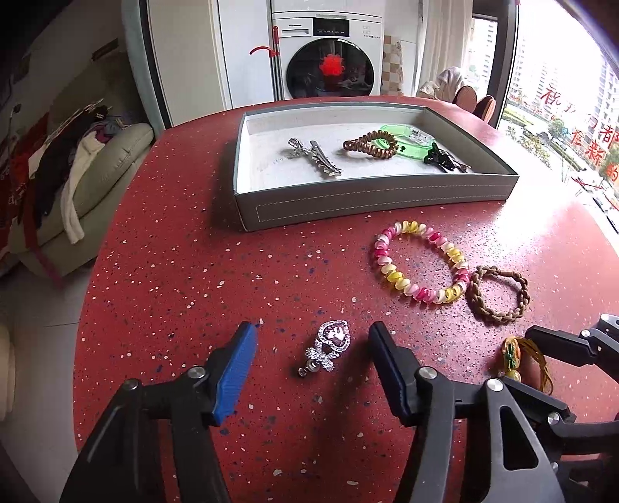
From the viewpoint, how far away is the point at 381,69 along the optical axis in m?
1.006

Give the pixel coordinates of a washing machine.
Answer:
(329,58)

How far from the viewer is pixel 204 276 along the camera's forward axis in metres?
0.154

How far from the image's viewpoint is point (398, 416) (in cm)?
6.5

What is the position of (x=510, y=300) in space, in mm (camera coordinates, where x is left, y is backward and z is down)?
(-147, -130, 27)

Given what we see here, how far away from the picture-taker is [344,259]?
158 millimetres

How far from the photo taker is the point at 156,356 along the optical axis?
0.393ft

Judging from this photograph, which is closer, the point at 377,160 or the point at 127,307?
the point at 127,307

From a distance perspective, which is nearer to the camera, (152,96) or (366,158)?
(366,158)

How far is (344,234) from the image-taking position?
172 millimetres

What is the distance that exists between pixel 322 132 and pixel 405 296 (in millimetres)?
244

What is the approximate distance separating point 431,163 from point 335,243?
6.69 inches

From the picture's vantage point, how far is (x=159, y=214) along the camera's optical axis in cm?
20.4

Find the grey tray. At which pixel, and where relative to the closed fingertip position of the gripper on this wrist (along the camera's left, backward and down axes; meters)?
[368, 197], offset (-0.042, -0.039, -0.084)

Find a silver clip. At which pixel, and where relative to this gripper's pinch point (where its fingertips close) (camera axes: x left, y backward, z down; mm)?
[316, 156], offset (-5, -93, -143)

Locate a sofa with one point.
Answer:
(116, 163)

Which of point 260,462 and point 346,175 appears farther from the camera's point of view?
point 346,175

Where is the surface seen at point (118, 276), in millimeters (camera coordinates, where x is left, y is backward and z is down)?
(170, -158, 11)

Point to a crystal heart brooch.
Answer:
[329, 344]

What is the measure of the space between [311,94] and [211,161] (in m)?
1.146

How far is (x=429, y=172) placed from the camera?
0.221 m

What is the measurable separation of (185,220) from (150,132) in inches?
38.46
